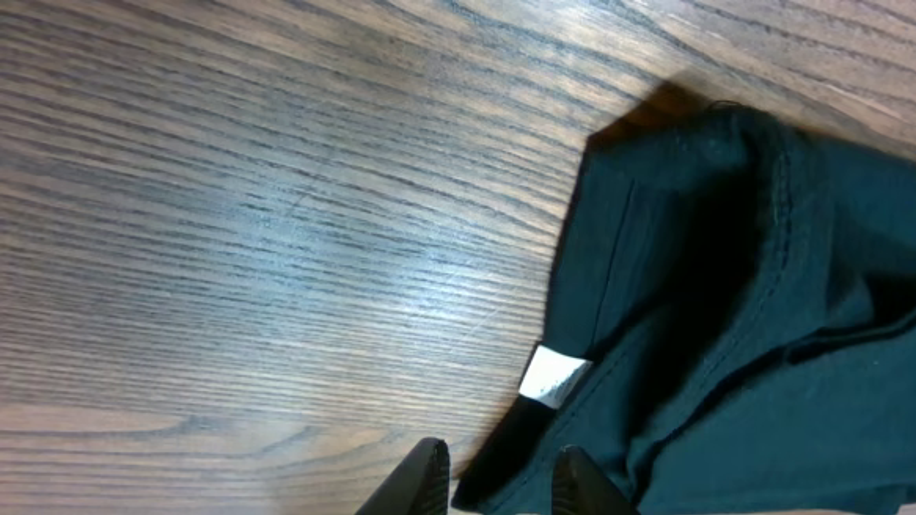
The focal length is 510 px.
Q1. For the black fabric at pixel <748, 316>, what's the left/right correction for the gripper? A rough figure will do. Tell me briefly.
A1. Estimate: 74 millimetres to the right.

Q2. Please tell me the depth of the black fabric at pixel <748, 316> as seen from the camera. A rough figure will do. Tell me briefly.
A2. Looks like 153 millimetres.

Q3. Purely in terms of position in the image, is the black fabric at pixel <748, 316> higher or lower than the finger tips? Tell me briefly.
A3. In the image, the black fabric at pixel <748, 316> appears higher than the finger tips.

